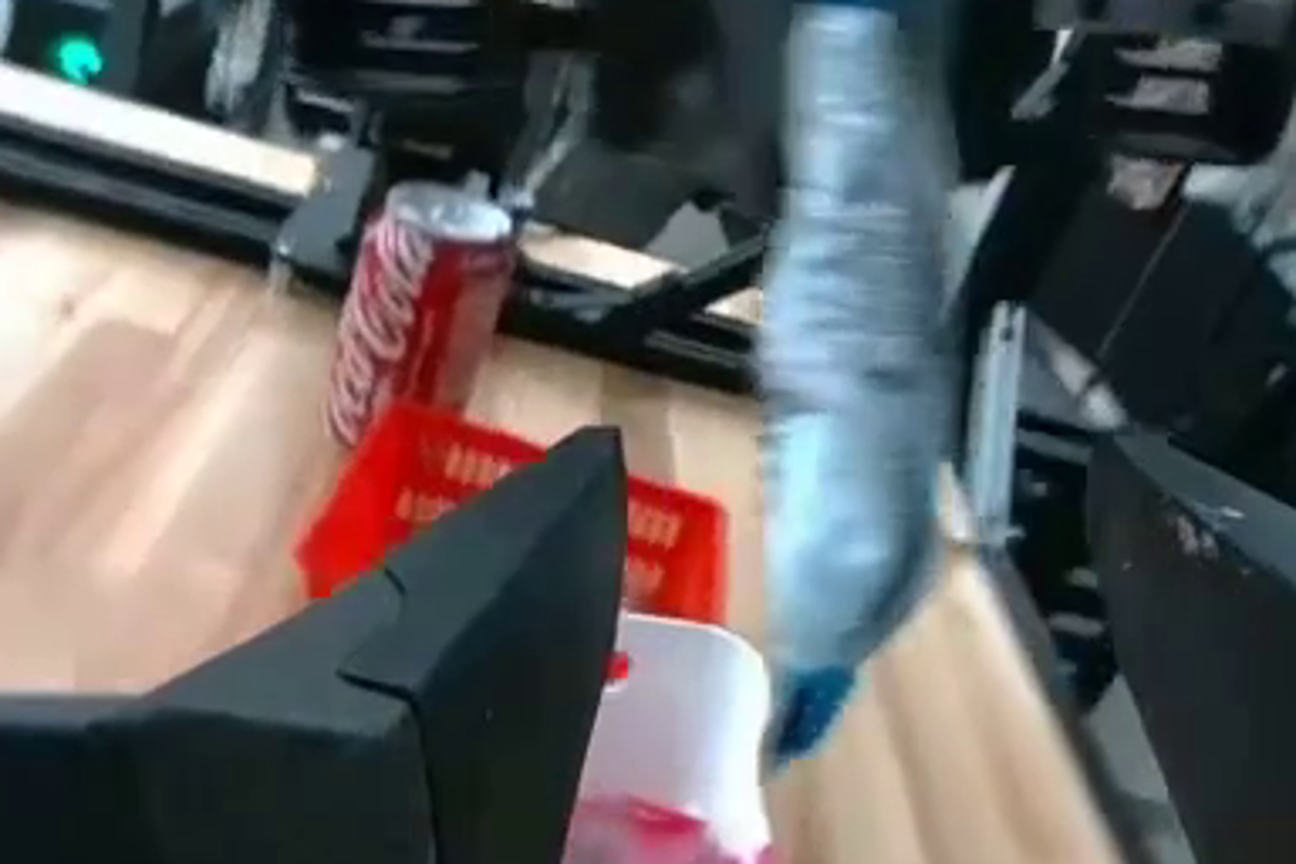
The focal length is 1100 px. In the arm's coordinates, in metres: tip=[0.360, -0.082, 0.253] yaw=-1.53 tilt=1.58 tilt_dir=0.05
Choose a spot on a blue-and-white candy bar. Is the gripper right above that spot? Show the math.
Blue-and-white candy bar: at (845, 356)
Going straight down, the gripper lands: below the image
Gap right in the image ≈ -0.002 m
Gap up in the image ≈ 0.029 m
Image right, in the arm's axes = (cos(yaw), sin(yaw)) = (cos(-1.53), sin(-1.53)) = (0.041, -0.999)
Image up, in the arm's axes = (-sin(yaw), cos(yaw)) = (0.999, 0.041)
Move = gap right · image right + gap up · image up = -0.002 · (0.041, -0.999) + 0.029 · (0.999, 0.041) = (0.029, 0.003) m
Goal = tip + move = (0.360, -0.082) + (0.029, 0.003) = (0.389, -0.079) m
Length of the move = √(0.029² + 0.003²) = 0.029 m
Lined up (within 0.02 m)? 0.029 ≥ 0.02, so no
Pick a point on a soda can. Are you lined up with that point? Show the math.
Soda can: at (406, 295)
Going straight down, the gripper lands: below the image
Gap right in the image ≈ -0.122 m
Gap up in the image ≈ 0.342 m
Image right, in the arm's axes = (cos(yaw), sin(yaw)) = (cos(-1.53), sin(-1.53)) = (0.041, -0.999)
Image up, in the arm's axes = (-sin(yaw), cos(yaw)) = (0.999, 0.041)
Move = gap right · image right + gap up · image up = -0.122 · (0.041, -0.999) + 0.342 · (0.999, 0.041) = (0.337, 0.136) m
Goal = tip + move = (0.360, -0.082) + (0.337, 0.136) = (0.697, 0.054) m
Length of the move = √(0.337² + 0.136²) = 0.363 m
Lined up (within 0.02 m)? 0.363 ≥ 0.02, so no
